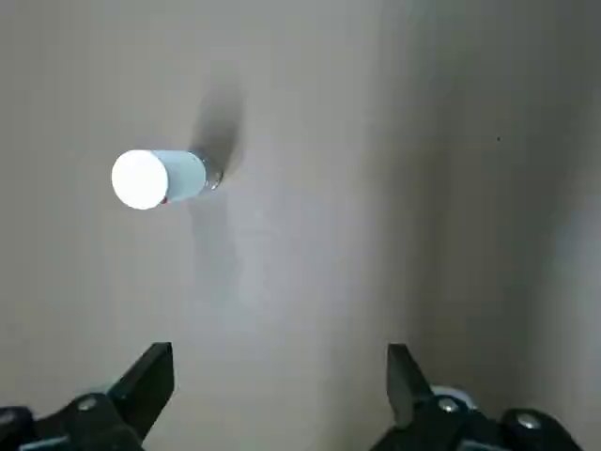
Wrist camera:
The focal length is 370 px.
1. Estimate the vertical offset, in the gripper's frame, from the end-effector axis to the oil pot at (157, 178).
Up 7.5 cm.
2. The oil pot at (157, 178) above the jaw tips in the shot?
Yep.
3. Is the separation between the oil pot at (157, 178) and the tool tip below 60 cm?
Yep.
